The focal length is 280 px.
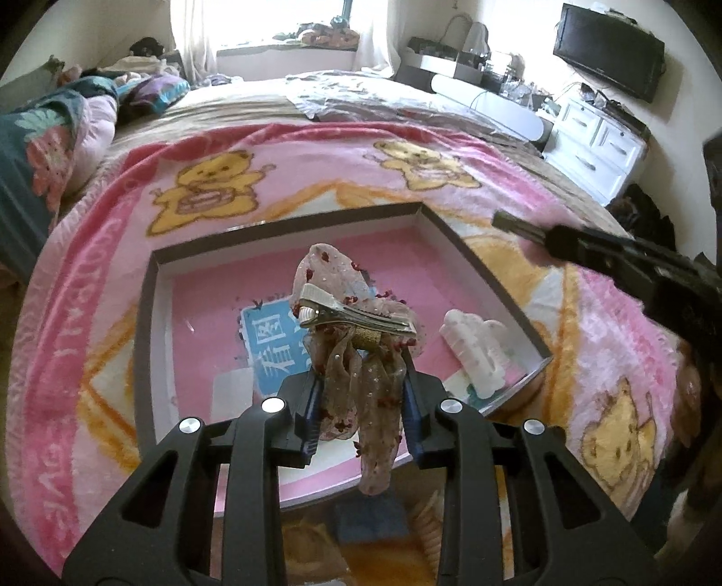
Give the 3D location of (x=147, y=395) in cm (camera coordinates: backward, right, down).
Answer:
(-13.8, -14.5, 7.4)

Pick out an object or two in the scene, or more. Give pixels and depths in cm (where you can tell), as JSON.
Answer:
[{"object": "sheer beige bow hair clip", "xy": [357, 315], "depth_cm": 10.3}, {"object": "pink teddy-bear blanket", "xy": [113, 252]}, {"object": "blue printed card", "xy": [266, 343], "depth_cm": 20.6}, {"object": "open pink-lined box", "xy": [154, 288], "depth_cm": 19.8}]

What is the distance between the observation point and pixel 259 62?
1.75m

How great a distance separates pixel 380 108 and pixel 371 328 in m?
0.79

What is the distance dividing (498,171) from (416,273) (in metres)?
0.41

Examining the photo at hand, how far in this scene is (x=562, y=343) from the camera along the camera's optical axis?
24.4 cm

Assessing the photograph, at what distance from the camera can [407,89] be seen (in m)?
1.15

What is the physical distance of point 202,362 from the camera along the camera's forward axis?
0.19 metres

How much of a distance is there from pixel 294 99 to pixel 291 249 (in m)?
0.76

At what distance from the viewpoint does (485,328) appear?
0.21 meters

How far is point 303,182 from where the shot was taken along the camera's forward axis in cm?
37.8

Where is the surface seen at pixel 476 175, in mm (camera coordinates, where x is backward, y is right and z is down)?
(-482, 229, -220)

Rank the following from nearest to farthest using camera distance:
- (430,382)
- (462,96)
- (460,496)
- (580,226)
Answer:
(460,496)
(430,382)
(580,226)
(462,96)

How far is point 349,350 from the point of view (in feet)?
0.32

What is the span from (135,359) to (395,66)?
2.82 metres

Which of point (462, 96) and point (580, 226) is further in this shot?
point (462, 96)

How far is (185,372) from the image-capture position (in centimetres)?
17.9

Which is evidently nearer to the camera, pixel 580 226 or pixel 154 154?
pixel 580 226
